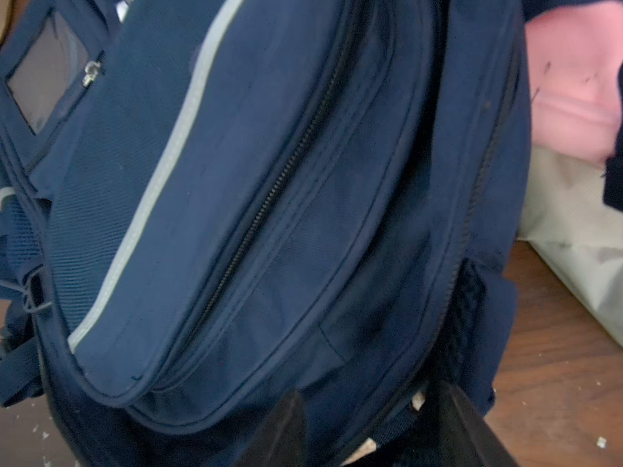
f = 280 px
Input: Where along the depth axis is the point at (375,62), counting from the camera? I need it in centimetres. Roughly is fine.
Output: ~9cm
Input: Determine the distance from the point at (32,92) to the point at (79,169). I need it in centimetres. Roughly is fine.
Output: ~16cm
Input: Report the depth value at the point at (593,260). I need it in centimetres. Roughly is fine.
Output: ~12cm
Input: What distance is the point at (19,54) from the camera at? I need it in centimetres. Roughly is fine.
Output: ~28cm
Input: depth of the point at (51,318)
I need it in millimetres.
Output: ~198mm
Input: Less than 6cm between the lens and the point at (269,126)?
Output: no
